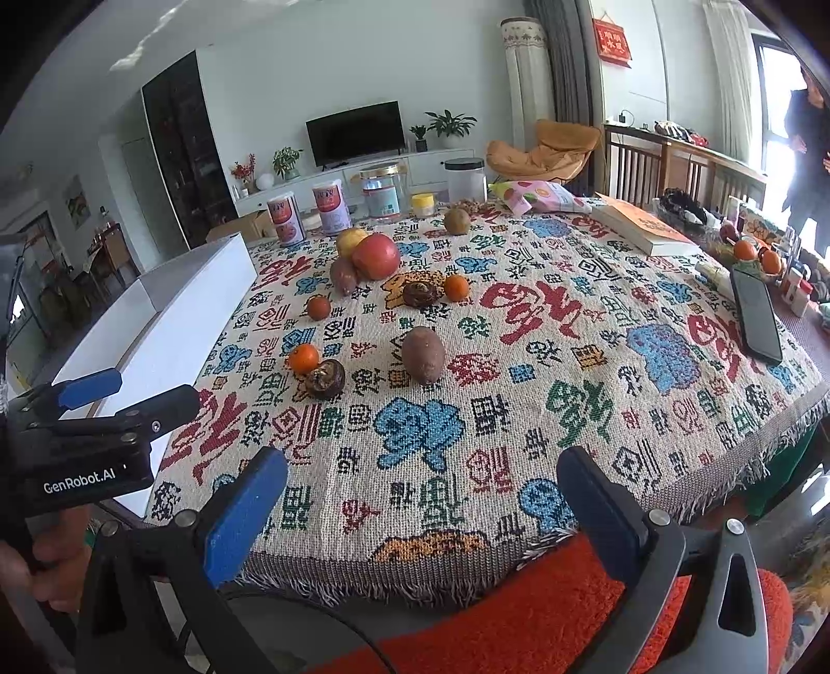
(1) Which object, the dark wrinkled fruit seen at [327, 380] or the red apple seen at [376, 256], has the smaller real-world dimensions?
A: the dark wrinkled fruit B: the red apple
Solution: A
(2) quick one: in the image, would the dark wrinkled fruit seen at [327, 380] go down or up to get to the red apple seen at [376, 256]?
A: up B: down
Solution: A
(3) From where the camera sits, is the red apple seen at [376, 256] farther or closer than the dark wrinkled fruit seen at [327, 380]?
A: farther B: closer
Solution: A
